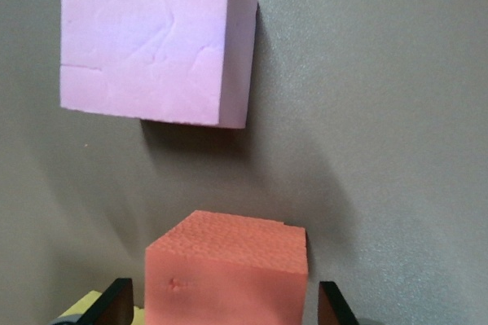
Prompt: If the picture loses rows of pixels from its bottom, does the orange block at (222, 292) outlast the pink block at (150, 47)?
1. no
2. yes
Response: 1

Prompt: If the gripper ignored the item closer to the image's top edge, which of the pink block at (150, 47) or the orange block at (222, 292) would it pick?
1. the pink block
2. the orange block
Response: 2

